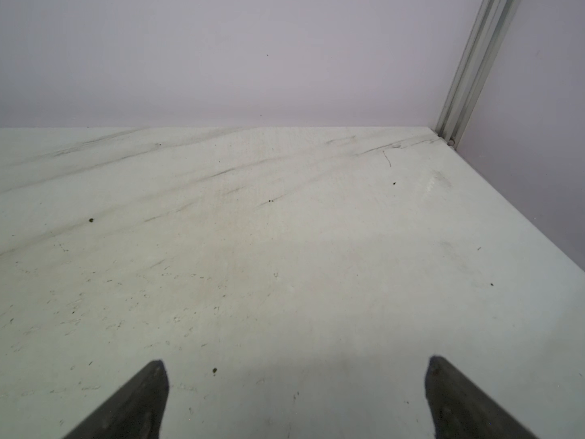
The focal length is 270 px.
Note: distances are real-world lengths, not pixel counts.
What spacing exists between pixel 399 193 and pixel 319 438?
0.23 meters

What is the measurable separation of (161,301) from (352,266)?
0.15m

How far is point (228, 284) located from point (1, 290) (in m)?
0.15

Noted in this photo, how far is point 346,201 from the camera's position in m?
0.28

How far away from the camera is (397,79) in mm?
426

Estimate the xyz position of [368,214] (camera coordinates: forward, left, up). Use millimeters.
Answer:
(273, -76, 5)

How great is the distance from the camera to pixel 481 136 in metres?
0.42

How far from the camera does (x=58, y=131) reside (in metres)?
0.36

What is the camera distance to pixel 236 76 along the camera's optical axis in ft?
1.29

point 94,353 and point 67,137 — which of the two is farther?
point 67,137

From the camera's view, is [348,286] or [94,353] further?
[348,286]

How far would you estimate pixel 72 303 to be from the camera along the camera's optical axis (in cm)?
18.4

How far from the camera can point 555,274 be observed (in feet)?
0.76

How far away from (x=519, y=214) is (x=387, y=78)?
258 millimetres

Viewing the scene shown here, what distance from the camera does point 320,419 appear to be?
0.14m

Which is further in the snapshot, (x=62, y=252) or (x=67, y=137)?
(x=67, y=137)

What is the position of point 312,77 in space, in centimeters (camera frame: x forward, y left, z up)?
(40.7, -3.0, 19.9)

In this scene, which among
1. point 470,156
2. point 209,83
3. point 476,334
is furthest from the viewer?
point 470,156

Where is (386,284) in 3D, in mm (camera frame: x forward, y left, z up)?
(212, -74, -47)

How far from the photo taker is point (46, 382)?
0.490 feet

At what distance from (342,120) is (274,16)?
172 mm

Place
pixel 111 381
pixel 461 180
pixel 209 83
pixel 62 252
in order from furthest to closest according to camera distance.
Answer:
pixel 209 83, pixel 461 180, pixel 62 252, pixel 111 381

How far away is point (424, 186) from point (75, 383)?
0.34 metres
